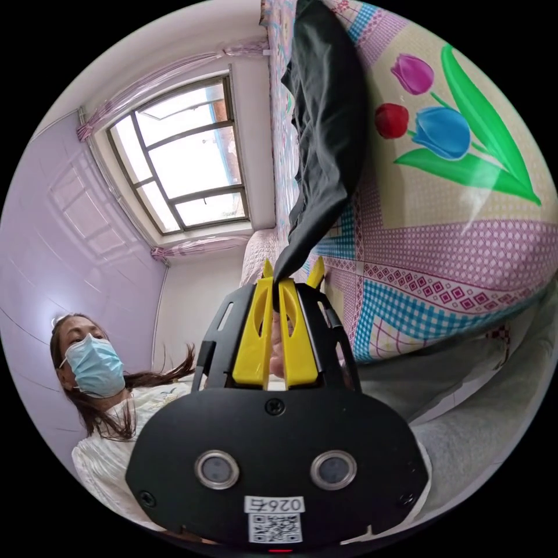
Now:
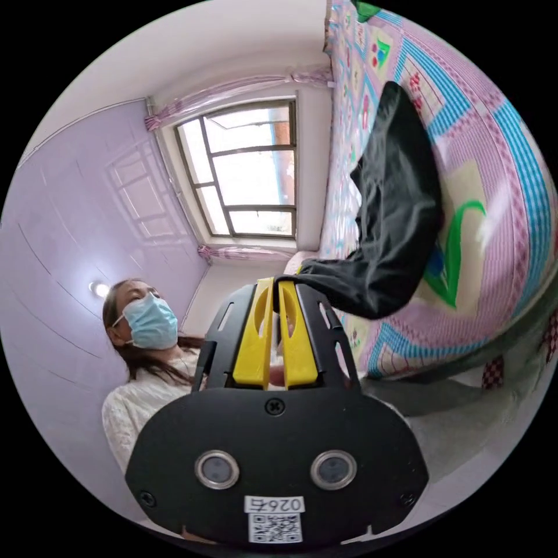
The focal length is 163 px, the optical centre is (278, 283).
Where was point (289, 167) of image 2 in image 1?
[230, 144]
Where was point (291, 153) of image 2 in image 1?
[230, 129]
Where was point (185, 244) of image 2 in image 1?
[137, 251]
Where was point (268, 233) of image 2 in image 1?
[220, 220]
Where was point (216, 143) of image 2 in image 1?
[150, 135]
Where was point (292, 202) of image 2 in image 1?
[239, 181]
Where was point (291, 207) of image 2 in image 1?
[239, 186]
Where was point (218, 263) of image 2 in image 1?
[175, 262]
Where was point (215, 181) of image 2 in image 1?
[154, 175]
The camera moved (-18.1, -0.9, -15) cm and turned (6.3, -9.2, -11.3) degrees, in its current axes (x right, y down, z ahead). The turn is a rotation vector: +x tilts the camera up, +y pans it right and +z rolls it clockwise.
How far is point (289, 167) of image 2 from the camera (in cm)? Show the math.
In image 1: (230, 144)
Lens distortion: too large to triangulate
Depth by eye ~ 215.5 cm
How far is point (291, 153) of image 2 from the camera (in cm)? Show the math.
In image 1: (230, 129)
Lens distortion: too large to triangulate
Depth by eye ~ 195.7 cm
